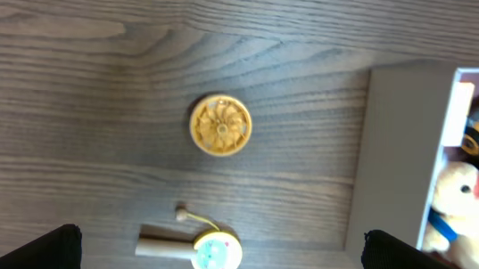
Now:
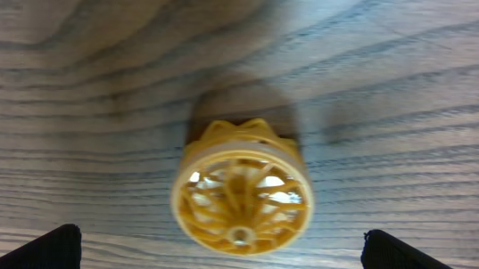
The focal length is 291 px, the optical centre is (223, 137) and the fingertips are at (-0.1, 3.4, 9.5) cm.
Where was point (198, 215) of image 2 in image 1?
[203, 128]
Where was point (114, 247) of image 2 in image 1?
[142, 175]
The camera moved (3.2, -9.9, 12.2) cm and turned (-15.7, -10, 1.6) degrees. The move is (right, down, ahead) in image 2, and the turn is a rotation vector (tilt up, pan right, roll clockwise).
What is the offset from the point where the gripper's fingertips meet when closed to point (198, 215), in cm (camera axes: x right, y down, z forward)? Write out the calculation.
Same point in image 1: (203, 128)
Lens distortion: small
Without the rotation = (203, 128) rotated by (15.7, 10, -1.6) degrees = (253, 45)
Shift in y = 45 - 215 = -170 px
Pixels from centre = 45 - 137 = -92 px
Depth = (focal length * move down - pixels from centre * move ahead) / shift = (291 * (-9.9) - (-92) * 12.2) / (-170) = (-2880.9 - (-1122.4)) / (-170) = -1758.5 / (-170) = 10.3 cm
Right of the camera = (x - centre x) * depth / focal length = (198 - 223) * 10.3 / 291 = -0.9 cm
Down from the camera = (y - centre y) * depth / focal length = (215 - 137) * 10.3 / 291 = 2.8 cm
Offset = (right, down, depth) - fingertips = (-0.9, 2.8, 10.3) - (-0.1, 3.4, 9.5) = (-0.8, -0.6, 0.8) cm
Between the fingers? maybe
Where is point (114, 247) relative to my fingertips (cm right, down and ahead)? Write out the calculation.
Same point in image 1: (142, 175)
Lens distortion: small
Without the rotation = (142, 175) rotated by (15.7, 10, -1.6) degrees = (195, 96)
Shift in y = 96 - 247 = -151 px
Pixels from centre = 96 - 137 = -41 px
Depth = (focal length * move down - pixels from centre * move ahead) / shift = (291 * (-9.9) - (-41) * 12.2) / (-151) = (-2880.9 - (-500.2)) / (-151) = -2380.7 / (-151) = 15.8 cm
Right of the camera = (x - centre x) * depth / focal length = (114 - 223) * 15.8 / 291 = -5.9 cm
Down from the camera = (y - centre y) * depth / focal length = (247 - 137) * 15.8 / 291 = 6.0 cm
Offset = (right, down, depth) - fingertips = (-5.9, 6.0, 15.8) - (-0.1, 3.4, 9.5) = (-5.8, 2.6, 6.3) cm
Between the fingers? no
